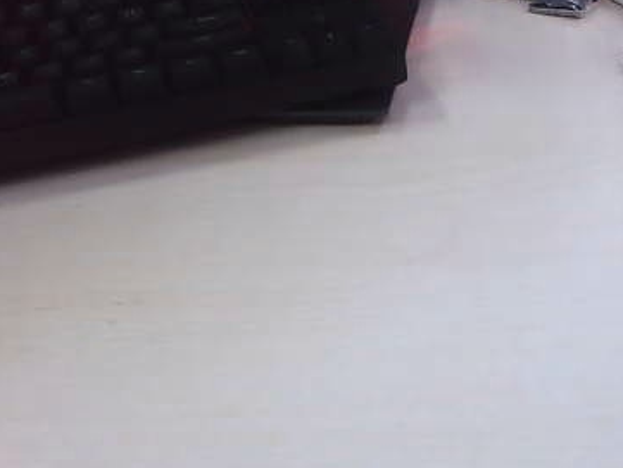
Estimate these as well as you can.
Straight-line distance, the surface at 49,140 to the surface at 216,422: 17.9 centimeters.
Measured from the camera, the surface at 49,140 is 38.3 centimeters away.
Between the surface at 573,266 and the surface at 230,152, the one that lies farther from the camera is the surface at 230,152.
